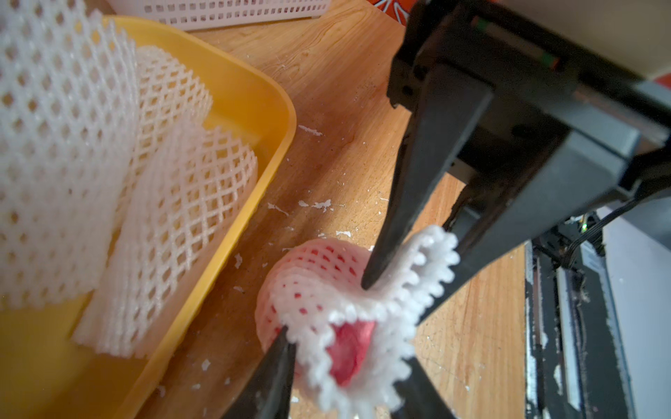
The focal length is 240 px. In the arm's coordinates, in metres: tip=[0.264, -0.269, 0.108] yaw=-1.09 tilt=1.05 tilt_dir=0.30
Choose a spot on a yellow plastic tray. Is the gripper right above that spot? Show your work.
Yellow plastic tray: at (59, 391)
Going straight down, the gripper lands at: (339, 335)
Offset right in the picture ≈ -0.127 m
Offset up in the picture ≈ -0.022 m
Picture right, in the arm's axes = (cos(yaw), sin(yaw)) = (cos(-1.09), sin(-1.09)) = (0.462, -0.887)
Picture up, in the arm's axes = (-sin(yaw), cos(yaw)) = (0.887, 0.462)
Move = offset right * picture right + offset up * picture up = -0.127 * (0.462, -0.887) + (-0.022) * (0.887, 0.462) = (-0.078, 0.102) m
Goal = tip + move = (0.264, -0.269) + (-0.078, 0.102) = (0.186, -0.167) m
Length of the move = sqrt((-0.078)^2 + 0.102^2) = 0.128 m
Lined up (within 0.02 m)? 0.128 >= 0.02, so no
